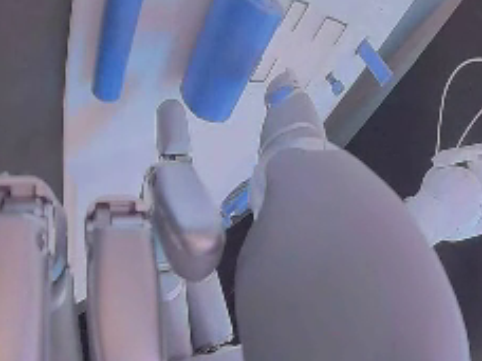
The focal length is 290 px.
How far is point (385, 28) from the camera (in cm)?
30.6
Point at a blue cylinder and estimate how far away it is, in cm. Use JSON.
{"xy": [242, 20], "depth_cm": 11.6}
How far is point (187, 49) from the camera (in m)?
0.145
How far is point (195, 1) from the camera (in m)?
0.125
